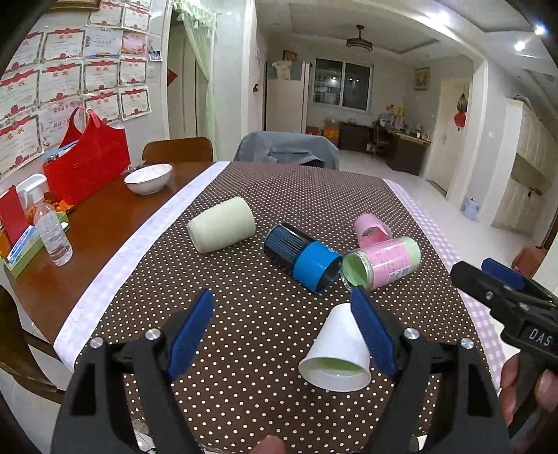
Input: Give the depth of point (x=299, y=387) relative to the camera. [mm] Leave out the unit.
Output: 189
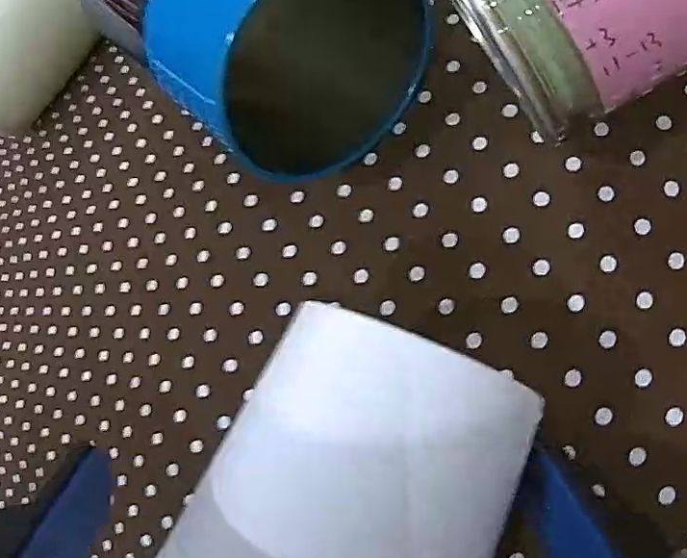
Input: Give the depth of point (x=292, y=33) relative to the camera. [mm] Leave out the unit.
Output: 138
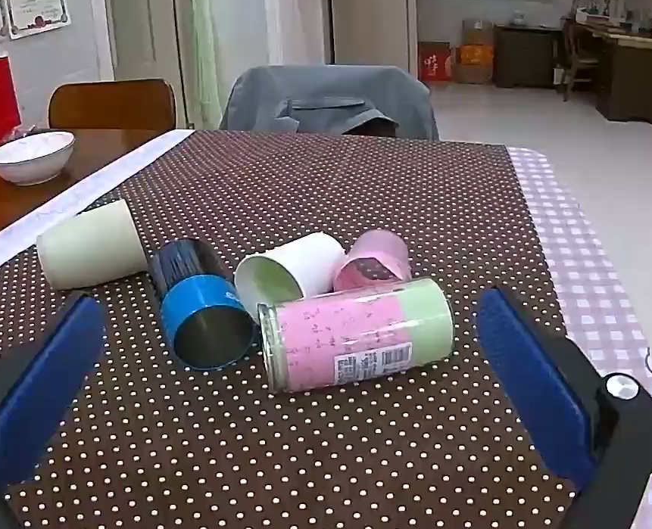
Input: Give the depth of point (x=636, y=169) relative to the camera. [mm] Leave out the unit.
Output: 2359
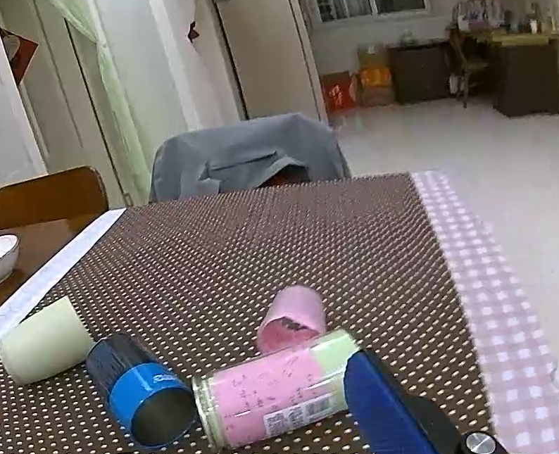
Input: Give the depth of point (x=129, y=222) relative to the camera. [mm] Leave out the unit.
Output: 841
